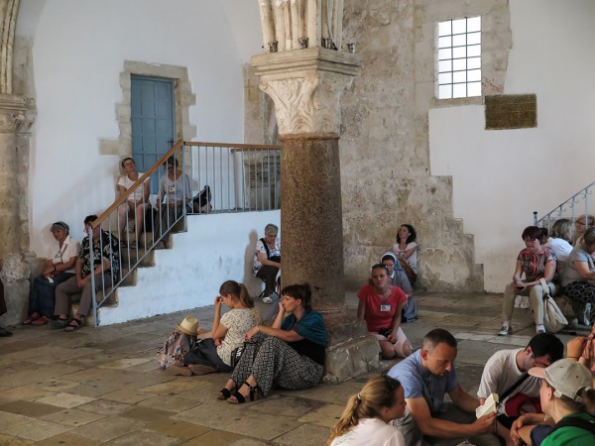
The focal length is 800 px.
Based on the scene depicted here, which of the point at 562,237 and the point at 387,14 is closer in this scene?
the point at 562,237

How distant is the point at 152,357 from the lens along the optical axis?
6.79 metres

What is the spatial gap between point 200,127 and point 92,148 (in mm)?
1862

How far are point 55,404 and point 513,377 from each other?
10.2 feet

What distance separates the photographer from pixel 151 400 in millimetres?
5473

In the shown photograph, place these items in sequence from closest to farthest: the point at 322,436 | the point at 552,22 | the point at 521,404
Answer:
the point at 521,404
the point at 322,436
the point at 552,22

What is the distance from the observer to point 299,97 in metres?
5.99

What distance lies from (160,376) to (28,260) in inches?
127

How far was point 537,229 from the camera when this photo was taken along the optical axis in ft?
24.7

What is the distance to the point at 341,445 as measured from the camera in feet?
9.88

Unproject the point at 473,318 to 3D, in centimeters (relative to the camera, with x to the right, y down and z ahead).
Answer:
(183, 100, 833)

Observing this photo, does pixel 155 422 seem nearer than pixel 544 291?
Yes

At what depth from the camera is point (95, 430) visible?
4844 millimetres

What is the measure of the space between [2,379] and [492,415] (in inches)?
161

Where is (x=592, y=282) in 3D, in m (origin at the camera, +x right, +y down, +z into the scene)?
(2.74, 0.56, 7.44)

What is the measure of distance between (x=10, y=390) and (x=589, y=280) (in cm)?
513

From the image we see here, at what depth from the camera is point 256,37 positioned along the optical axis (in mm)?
11352

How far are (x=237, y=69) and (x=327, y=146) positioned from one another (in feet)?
18.5

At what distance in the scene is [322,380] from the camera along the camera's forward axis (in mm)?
5852

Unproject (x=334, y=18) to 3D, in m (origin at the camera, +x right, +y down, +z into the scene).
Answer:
(0.28, -1.55, 6.07)

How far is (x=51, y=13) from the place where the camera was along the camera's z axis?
29.5 feet

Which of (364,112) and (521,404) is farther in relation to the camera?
(364,112)

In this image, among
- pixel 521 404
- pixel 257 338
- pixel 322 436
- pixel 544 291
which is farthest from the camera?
pixel 544 291
